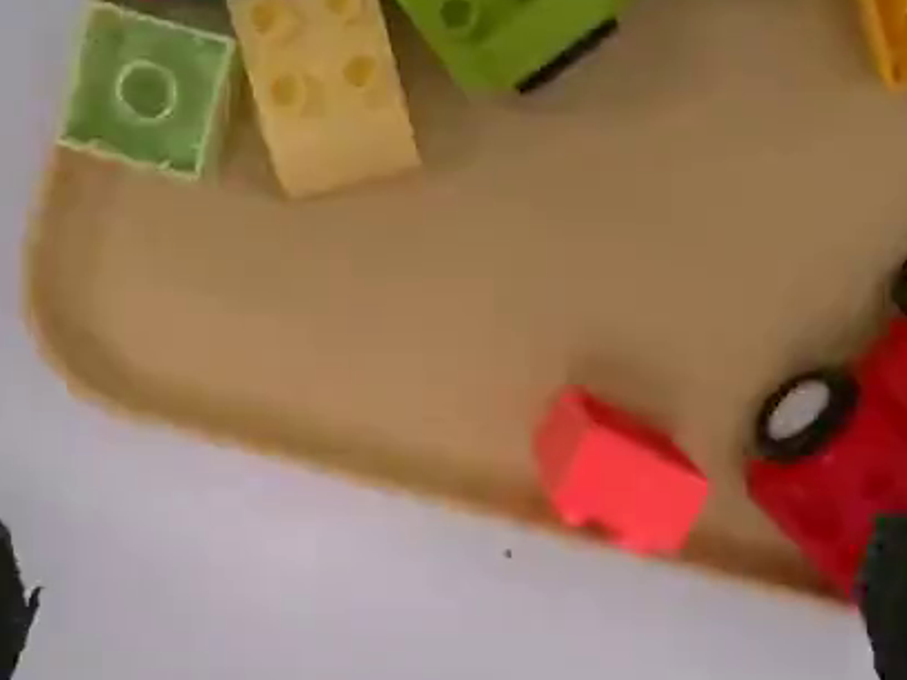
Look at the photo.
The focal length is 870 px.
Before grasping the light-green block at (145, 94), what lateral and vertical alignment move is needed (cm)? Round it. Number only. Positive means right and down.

-7, -2

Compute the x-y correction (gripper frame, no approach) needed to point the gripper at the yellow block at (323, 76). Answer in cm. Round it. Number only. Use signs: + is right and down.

-3, -2

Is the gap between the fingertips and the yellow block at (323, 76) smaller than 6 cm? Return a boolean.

false

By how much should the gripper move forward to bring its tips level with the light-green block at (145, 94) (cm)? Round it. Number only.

12

